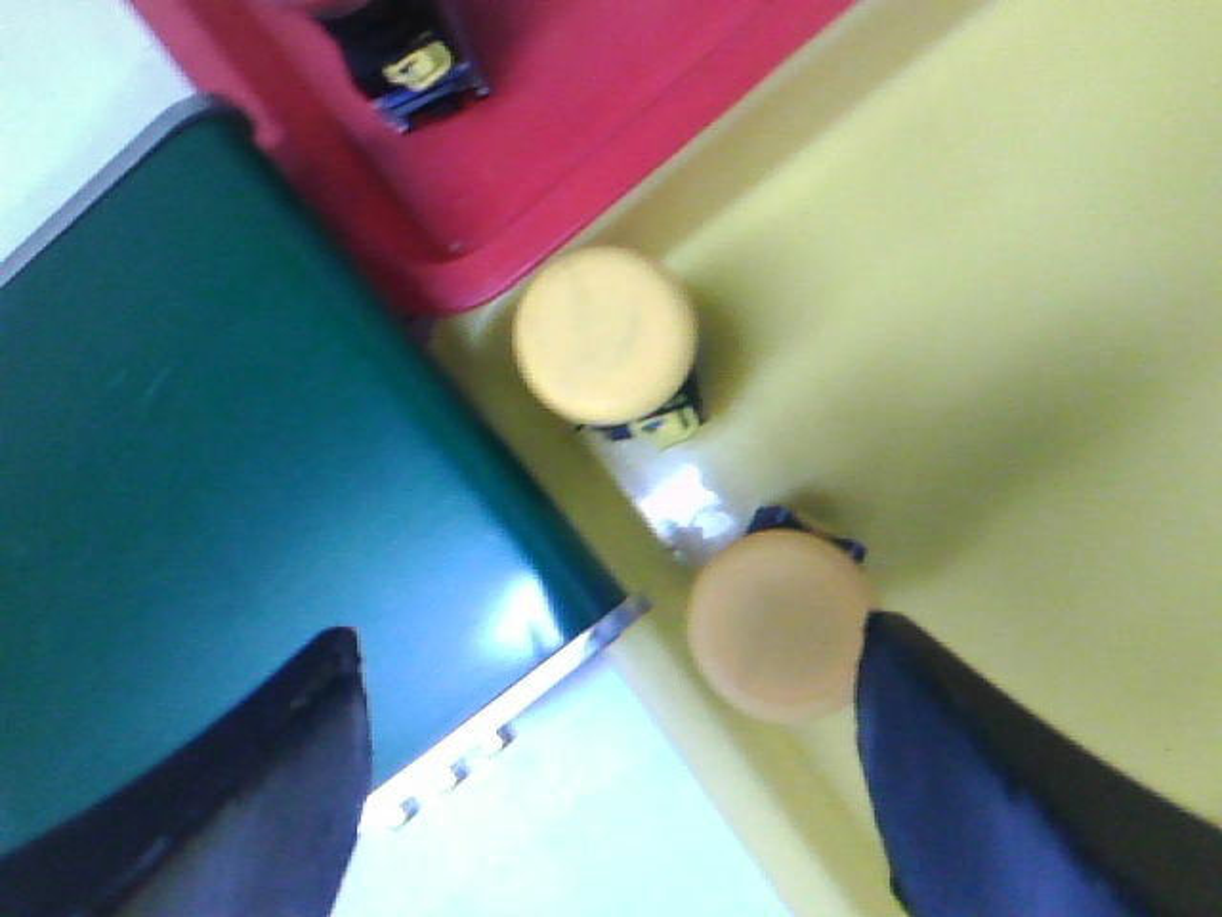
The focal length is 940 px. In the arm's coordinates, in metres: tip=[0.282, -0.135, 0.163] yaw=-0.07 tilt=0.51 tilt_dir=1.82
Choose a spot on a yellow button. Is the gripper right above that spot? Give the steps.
Yellow button: pixel (604, 325)
Going straight down, the gripper lands at: (691, 638)
Error right in the image ≈ -0.016 m
Error up in the image ≈ 0.064 m
Image right, in the arm's axes = (cos(yaw), sin(yaw)) = (cos(-0.07), sin(-0.07)) = (0.998, -0.070)
Image up, in the arm's axes = (-sin(yaw), cos(yaw)) = (0.070, 0.998)
Move = error right × image right + error up × image up = -0.016 × (0.998, -0.070) + 0.064 × (0.070, 0.998) = (-0.011, 0.065) m
Goal = tip + move = (0.282, -0.135) + (-0.011, 0.065) = (0.271, -0.070) m
Length of the move = √((-0.011)² + 0.065²) = 0.066 m
Lined up (within 0.02 m)? 0.066 ≥ 0.02, so no
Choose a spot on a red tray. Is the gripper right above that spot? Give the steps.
Red tray: pixel (447, 209)
Going straight down, the gripper lands at: (691, 638)
Error right in the image ≈ -0.076 m
Error up in the image ≈ 0.120 m
Image right, in the arm's axes = (cos(yaw), sin(yaw)) = (cos(-0.07), sin(-0.07)) = (0.998, -0.070)
Image up, in the arm's axes = (-sin(yaw), cos(yaw)) = (0.070, 0.998)
Move = error right × image right + error up × image up = -0.076 × (0.998, -0.070) + 0.120 × (0.070, 0.998) = (-0.067, 0.125) m
Goal = tip + move = (0.282, -0.135) + (-0.067, 0.125) = (0.215, -0.010) m
Length of the move = √((-0.067)² + 0.125²) = 0.142 m
Lined up (within 0.02 m)? 0.142 ≥ 0.02, so no
